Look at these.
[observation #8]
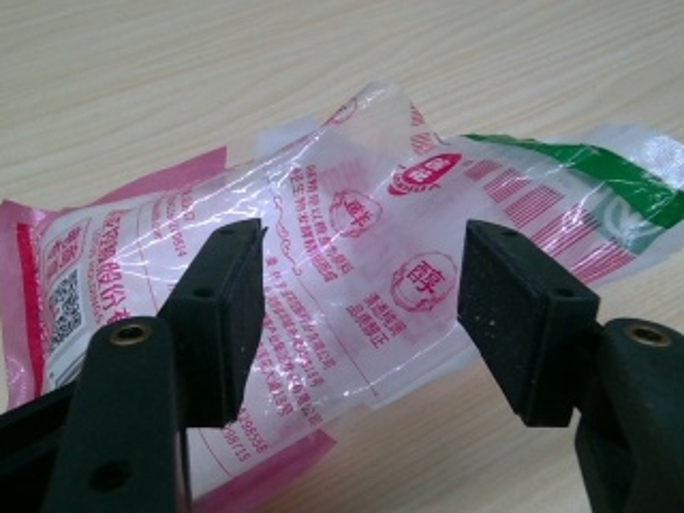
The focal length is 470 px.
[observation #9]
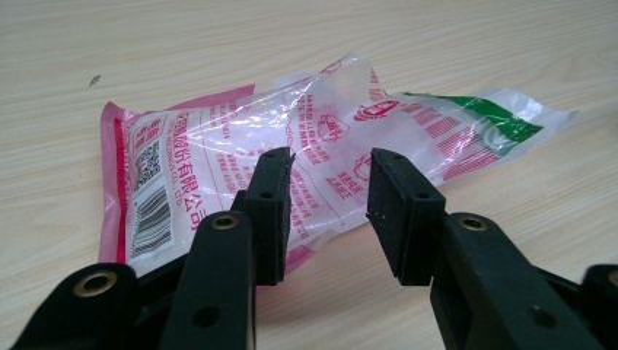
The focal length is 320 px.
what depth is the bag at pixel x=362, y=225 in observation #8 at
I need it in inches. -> around 6.4 inches
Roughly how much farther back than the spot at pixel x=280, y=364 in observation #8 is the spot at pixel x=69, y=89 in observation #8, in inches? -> around 5.9 inches
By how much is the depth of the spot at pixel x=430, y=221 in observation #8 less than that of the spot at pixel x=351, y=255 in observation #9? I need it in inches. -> 0.9 inches
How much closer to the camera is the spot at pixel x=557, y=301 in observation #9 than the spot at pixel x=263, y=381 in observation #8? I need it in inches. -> 2.8 inches
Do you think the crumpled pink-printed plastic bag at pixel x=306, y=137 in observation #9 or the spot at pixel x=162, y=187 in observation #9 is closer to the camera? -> the spot at pixel x=162, y=187 in observation #9
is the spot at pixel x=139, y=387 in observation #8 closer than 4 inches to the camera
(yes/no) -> yes
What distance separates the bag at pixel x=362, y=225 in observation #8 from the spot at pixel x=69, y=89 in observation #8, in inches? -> around 8.8 inches
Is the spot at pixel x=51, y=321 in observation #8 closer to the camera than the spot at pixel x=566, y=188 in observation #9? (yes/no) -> yes
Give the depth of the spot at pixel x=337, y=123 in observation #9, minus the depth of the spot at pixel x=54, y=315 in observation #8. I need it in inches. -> 1.6 inches
